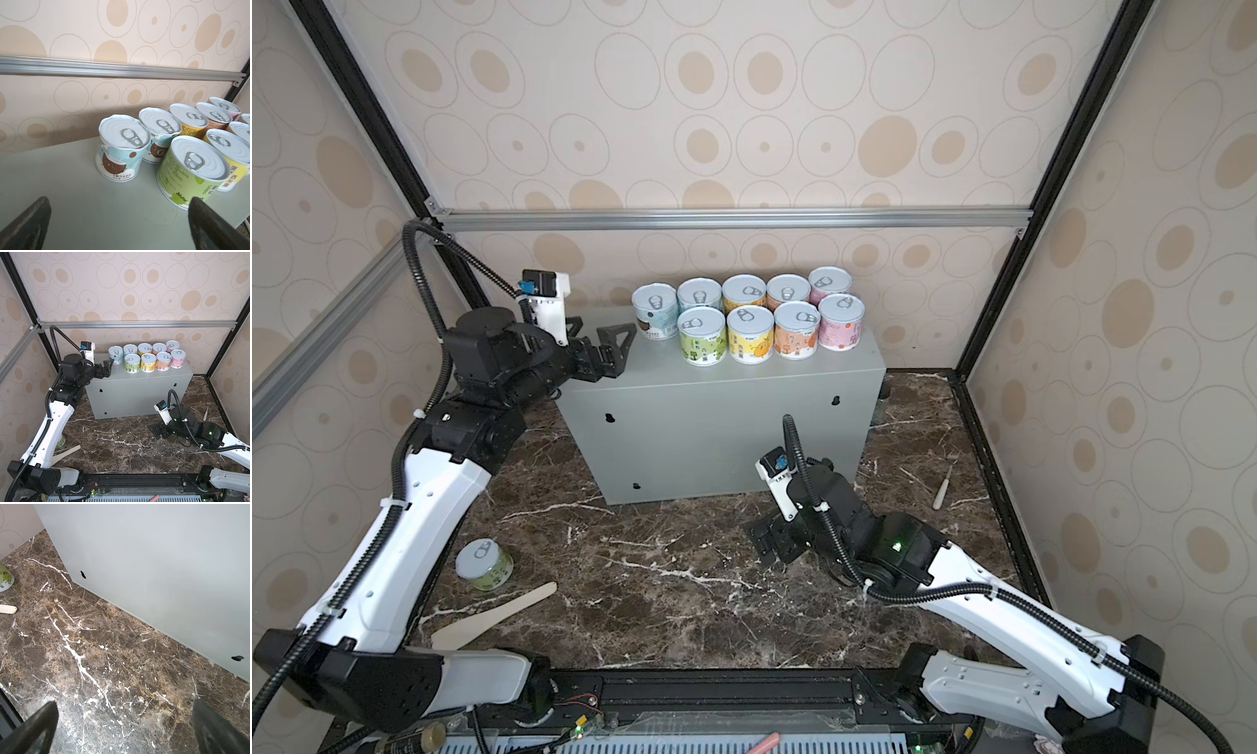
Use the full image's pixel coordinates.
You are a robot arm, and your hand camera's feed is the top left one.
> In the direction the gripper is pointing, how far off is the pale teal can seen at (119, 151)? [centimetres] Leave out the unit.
7.9
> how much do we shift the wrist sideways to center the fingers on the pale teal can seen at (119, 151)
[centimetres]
right by 0.3
